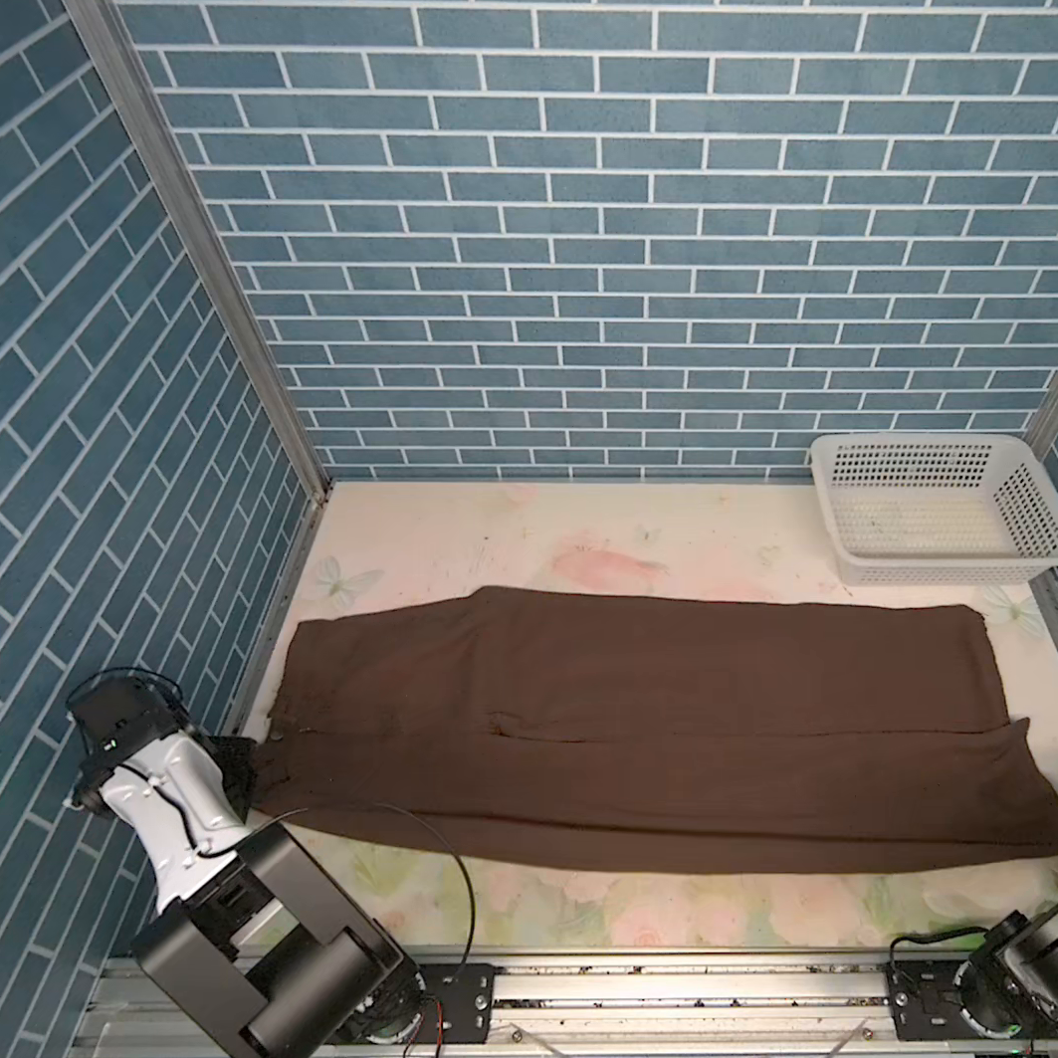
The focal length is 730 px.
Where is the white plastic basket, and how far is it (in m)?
(899, 509), 1.200 m
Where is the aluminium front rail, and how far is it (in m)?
(105, 1006), 0.757 m
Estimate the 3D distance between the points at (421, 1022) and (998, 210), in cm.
113.0
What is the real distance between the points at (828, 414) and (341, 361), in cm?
75.0
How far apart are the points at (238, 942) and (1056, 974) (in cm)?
50.4
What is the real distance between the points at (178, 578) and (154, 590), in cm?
4.7
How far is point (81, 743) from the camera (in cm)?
73.7
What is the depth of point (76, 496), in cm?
73.0
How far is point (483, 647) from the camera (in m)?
1.00
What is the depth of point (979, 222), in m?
0.92
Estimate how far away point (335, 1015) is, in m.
0.44
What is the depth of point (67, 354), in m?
0.72
